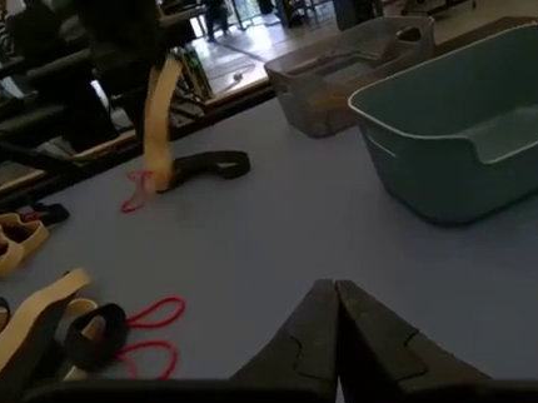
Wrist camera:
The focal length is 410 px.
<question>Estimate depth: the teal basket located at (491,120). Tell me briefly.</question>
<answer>39.6 centimeters or so.</answer>
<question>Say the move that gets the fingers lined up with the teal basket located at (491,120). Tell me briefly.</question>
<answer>Approximately 17.5 centimeters right and 1.5 centimeters up.</answer>
